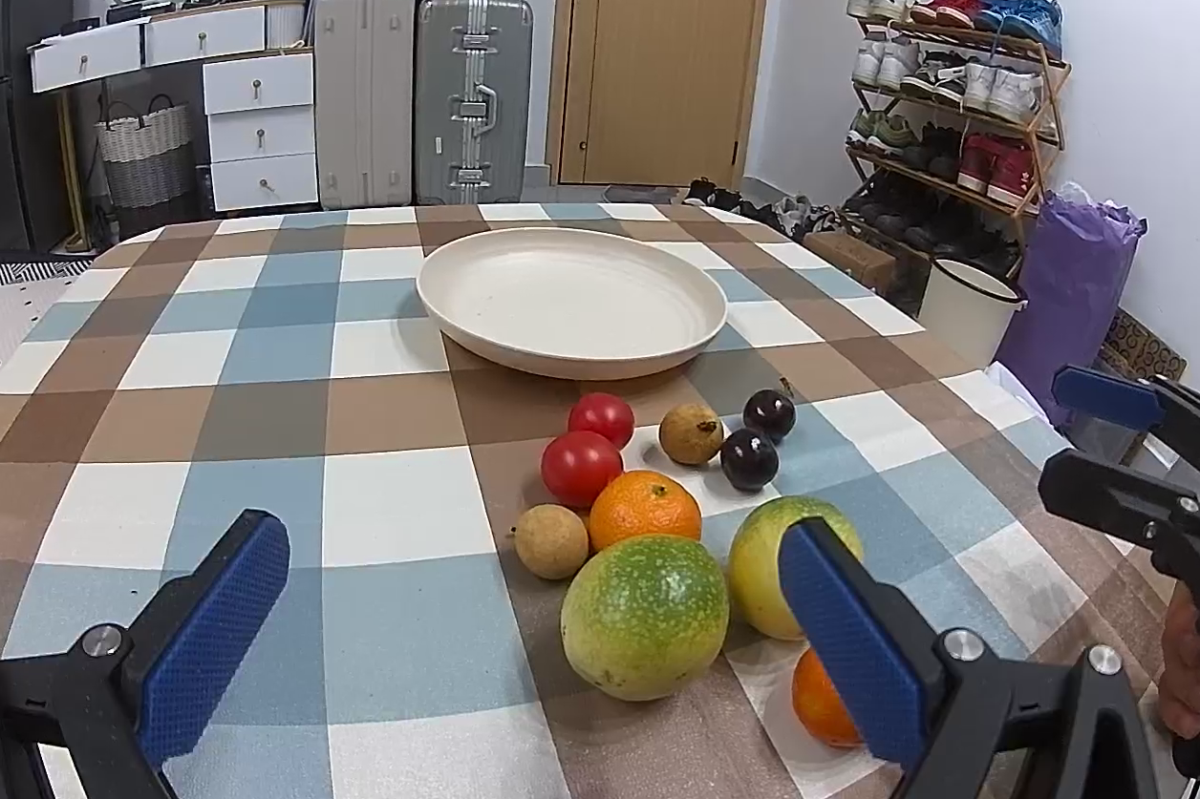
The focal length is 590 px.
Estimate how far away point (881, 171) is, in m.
1.543
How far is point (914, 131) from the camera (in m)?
1.370
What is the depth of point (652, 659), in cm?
14.5
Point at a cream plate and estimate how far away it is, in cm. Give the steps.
Location: (472, 291)
Edges: (415, 290), (728, 318)
Size in the image = sqrt((728 - 415)^2 + (318 - 290)^2) = 314 px
Real size: about 19.6 cm
Depth = focal length * real size / size in the image = 590 * 19.6 / 314 = 36.8 cm
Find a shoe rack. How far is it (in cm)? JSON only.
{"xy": [953, 92], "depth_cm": 108.4}
